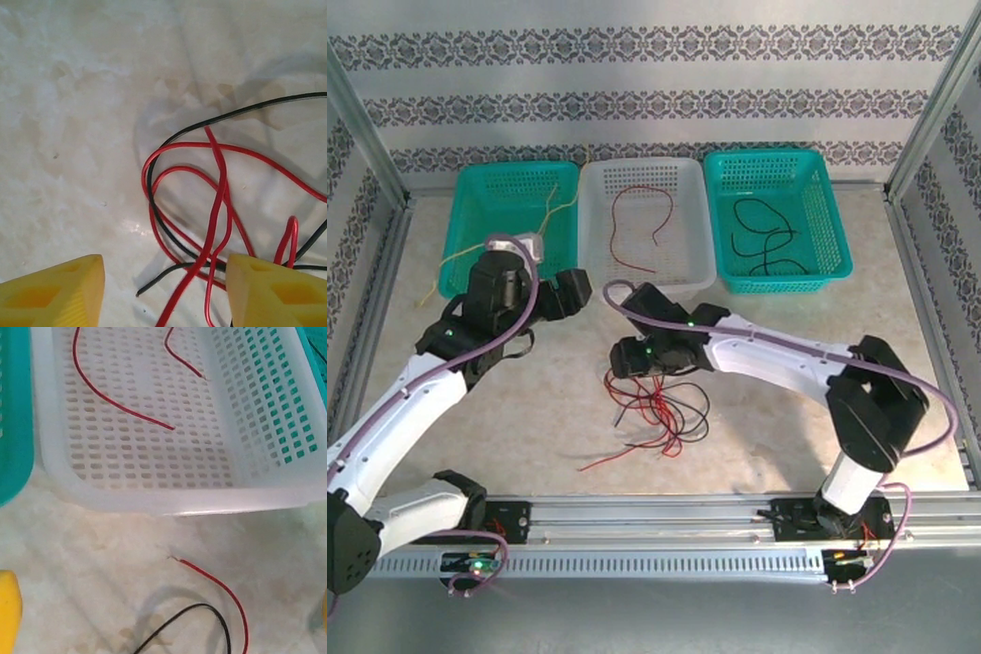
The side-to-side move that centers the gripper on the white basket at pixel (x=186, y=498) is 0.01 meters to the right.
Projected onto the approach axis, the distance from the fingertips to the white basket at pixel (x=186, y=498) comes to 0.15 meters.
